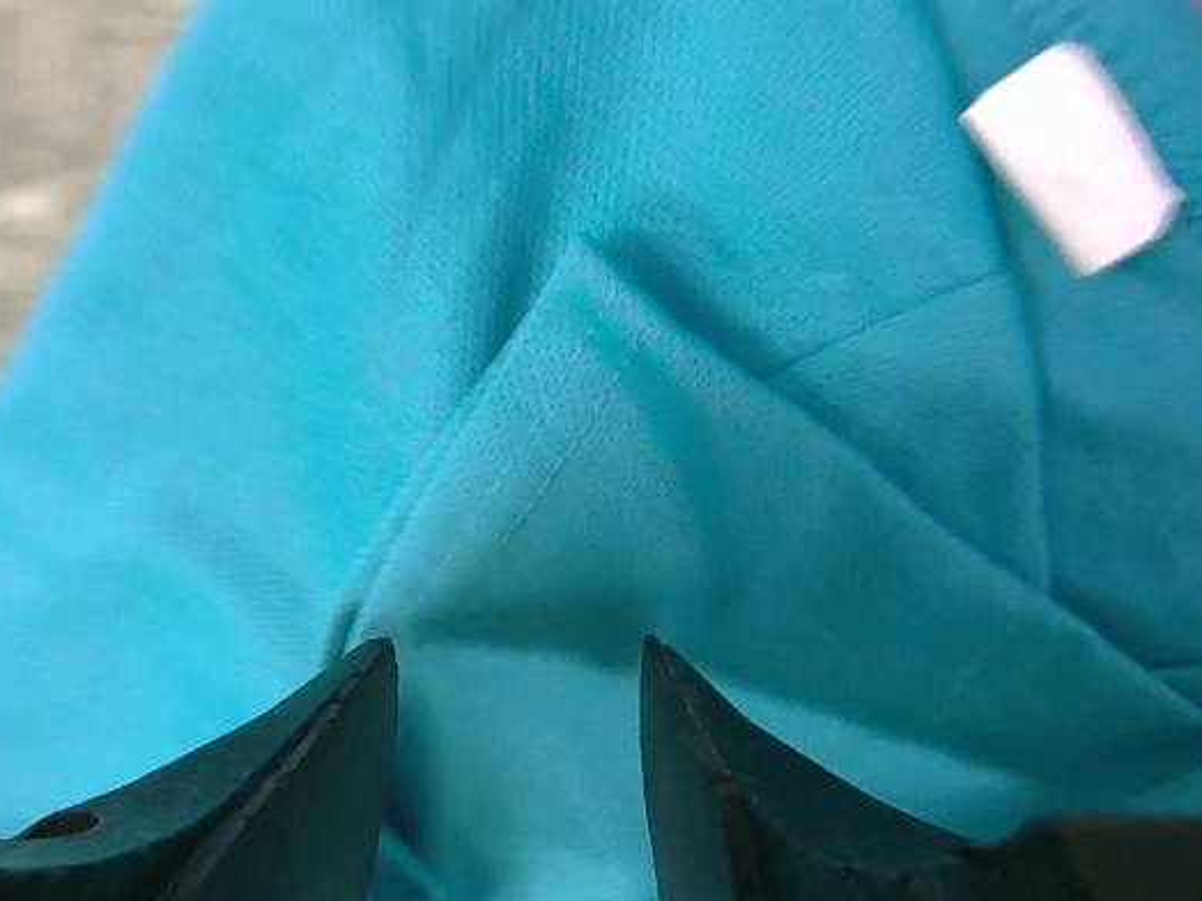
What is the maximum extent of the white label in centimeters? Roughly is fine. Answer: 3
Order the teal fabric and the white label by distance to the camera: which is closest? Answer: white label
